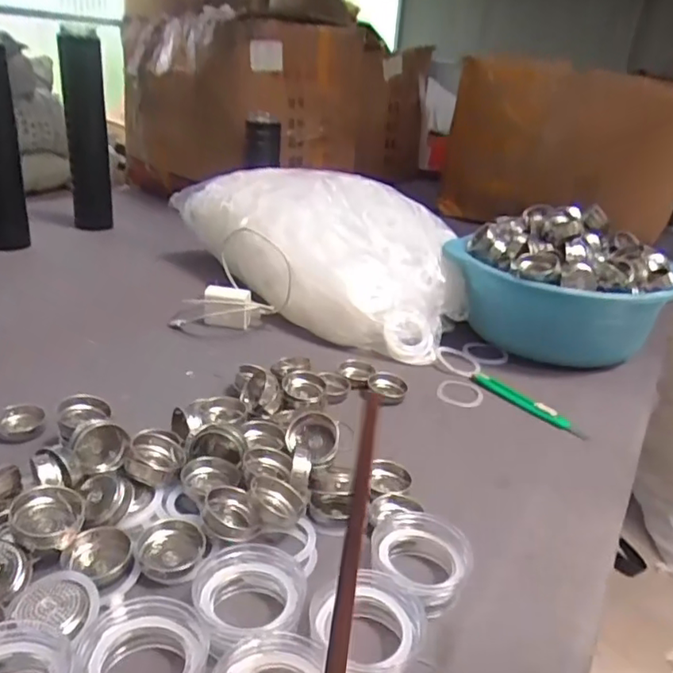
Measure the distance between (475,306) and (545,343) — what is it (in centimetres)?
9.6

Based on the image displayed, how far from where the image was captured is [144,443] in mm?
494

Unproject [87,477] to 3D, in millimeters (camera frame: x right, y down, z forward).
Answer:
(-192, 109, 457)

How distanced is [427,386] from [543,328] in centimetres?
16.0

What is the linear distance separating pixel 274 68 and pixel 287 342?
0.736 metres

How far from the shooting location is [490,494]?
49.6cm

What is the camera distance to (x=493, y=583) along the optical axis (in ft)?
1.352

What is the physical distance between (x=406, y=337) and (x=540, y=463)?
0.242 metres

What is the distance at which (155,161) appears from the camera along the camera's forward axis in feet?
4.272

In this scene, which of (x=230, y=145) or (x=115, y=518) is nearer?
(x=115, y=518)

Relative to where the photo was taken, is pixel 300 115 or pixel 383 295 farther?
pixel 300 115

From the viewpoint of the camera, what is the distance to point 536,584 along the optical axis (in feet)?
1.386

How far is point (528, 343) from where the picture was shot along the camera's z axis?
74.5 cm

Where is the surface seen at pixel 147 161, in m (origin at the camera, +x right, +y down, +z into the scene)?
(-0.426, -0.394, 1.336)

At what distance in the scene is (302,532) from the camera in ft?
1.483

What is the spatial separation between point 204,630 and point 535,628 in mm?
213

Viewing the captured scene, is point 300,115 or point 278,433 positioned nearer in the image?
point 278,433

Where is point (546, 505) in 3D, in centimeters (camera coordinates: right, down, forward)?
(17.5, 14.1, 49.4)

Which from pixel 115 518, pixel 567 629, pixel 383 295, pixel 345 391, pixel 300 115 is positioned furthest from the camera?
pixel 300 115

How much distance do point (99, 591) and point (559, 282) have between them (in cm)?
55.4

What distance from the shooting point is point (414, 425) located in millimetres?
602

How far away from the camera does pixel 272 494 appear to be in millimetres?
459

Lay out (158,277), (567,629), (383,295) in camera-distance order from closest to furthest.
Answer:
(567,629) → (383,295) → (158,277)
